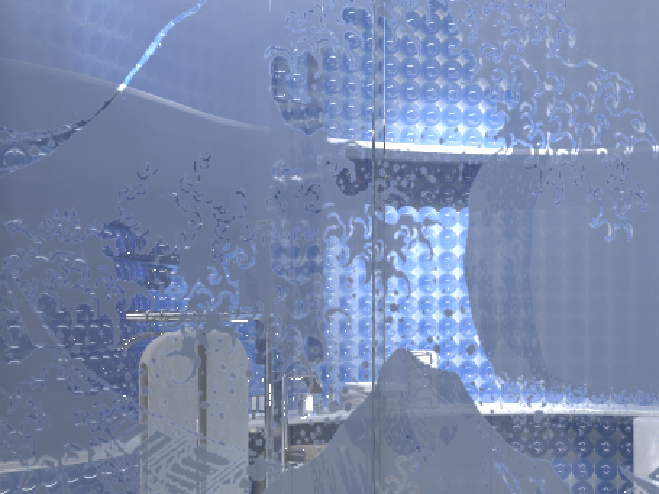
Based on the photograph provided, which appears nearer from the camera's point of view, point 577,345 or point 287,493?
point 287,493

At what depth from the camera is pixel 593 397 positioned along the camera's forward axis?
3.87 m

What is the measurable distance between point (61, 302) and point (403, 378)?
0.99 meters

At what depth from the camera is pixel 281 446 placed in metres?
3.40

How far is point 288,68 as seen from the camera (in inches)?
136

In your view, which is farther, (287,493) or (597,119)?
(597,119)

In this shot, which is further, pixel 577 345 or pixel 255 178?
pixel 577 345

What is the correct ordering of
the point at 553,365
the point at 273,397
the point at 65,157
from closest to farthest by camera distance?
the point at 65,157 → the point at 273,397 → the point at 553,365

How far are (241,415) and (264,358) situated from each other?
16 centimetres

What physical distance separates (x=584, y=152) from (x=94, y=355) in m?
1.62

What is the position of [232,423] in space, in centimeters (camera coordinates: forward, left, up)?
(334, 25, -46)

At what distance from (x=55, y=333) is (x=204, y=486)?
0.56m

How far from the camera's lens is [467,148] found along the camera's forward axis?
370cm

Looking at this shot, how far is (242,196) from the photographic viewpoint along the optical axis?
3385 mm

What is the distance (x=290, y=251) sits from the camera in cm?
344

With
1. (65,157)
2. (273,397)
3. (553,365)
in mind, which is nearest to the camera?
(65,157)

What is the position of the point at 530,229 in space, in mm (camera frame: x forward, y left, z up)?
(3789, -586, 49)

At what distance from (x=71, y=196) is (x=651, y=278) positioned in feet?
6.03

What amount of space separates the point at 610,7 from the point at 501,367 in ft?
3.76

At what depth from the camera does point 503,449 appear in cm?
371

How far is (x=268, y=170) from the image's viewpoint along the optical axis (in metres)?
3.42

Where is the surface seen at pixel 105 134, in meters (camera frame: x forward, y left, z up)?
(3.21, 0.56, 0.28)

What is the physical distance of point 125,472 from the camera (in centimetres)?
319
